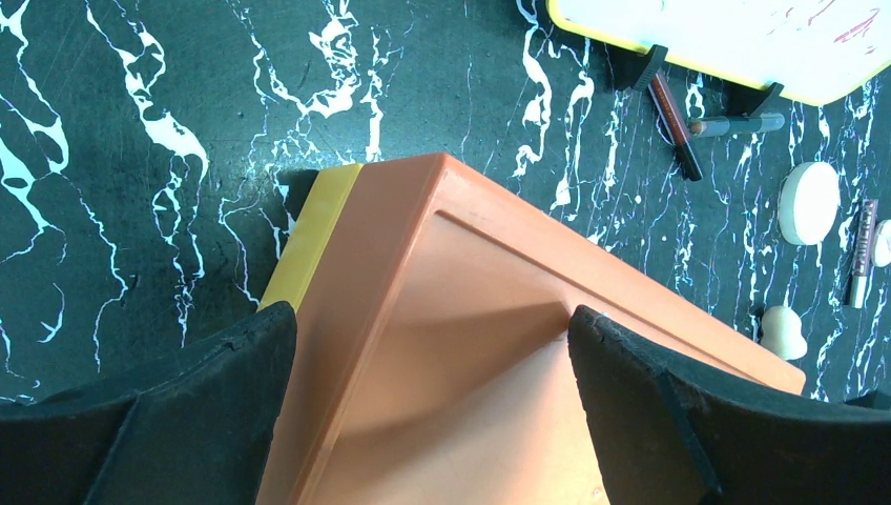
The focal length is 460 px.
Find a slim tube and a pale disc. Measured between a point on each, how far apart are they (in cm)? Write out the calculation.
Slim tube: at (860, 253), depth ~ 54.4 cm
Pale disc: at (809, 202), depth ~ 46.0 cm
Offset across the image ~ 14.0 cm
Depth offset = 54.4 - 46.0 = 8.4 cm
Total distance = sqrt(offset across the image**2 + depth offset**2) = sqrt(14.0**2 + 8.4**2) = 16.3 cm
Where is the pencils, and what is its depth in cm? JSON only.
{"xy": [672, 110], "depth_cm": 35.4}
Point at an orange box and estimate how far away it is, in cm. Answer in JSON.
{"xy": [473, 347], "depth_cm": 14.3}
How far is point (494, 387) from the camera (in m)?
0.149
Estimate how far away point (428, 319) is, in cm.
13.5
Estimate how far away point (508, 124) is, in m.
0.299
